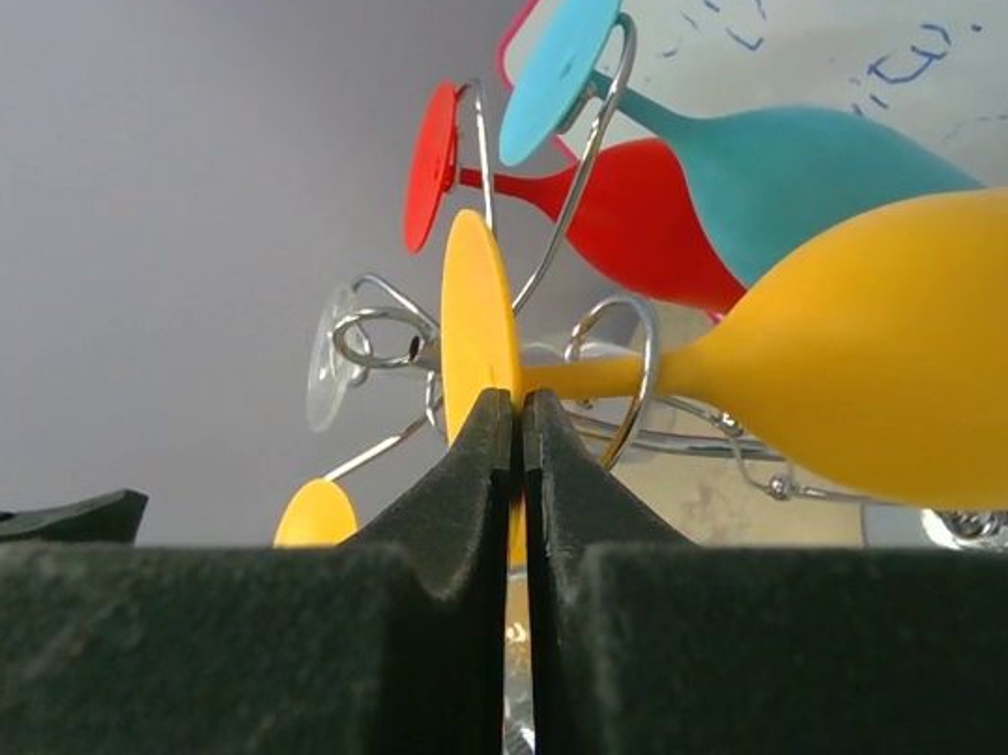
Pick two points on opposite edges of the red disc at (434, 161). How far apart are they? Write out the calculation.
Actual size ≈ 7.1 cm
Edge pixels: (417, 250), (451, 82)
Size in pixels = √((451 - 417)² + (250 - 82)²) = 171 px
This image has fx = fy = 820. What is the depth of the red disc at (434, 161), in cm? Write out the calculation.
Distance = focal length · actual size / size in pixels = 820 · 7.1 / 171 = 34.0 cm
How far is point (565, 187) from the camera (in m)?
0.36
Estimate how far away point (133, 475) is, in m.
0.70
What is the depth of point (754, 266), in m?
0.29
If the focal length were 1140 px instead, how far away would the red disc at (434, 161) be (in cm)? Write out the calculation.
Distance = focal length · actual size / size in pixels = 1140 · 7.1 / 171 = 47.3 cm
